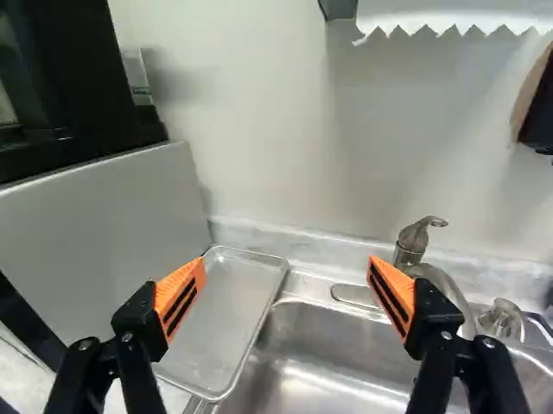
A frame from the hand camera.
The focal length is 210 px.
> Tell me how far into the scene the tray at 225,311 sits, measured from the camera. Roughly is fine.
44 cm
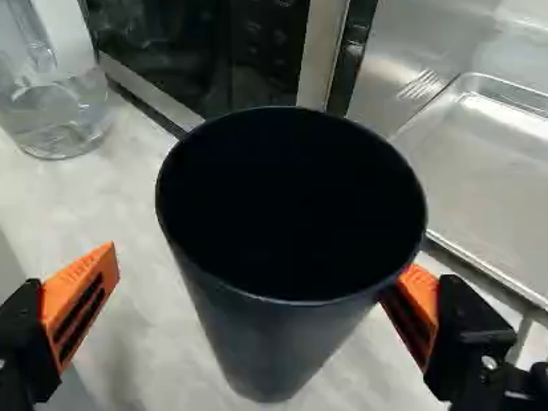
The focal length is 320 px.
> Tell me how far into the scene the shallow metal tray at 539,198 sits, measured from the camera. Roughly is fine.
35 cm
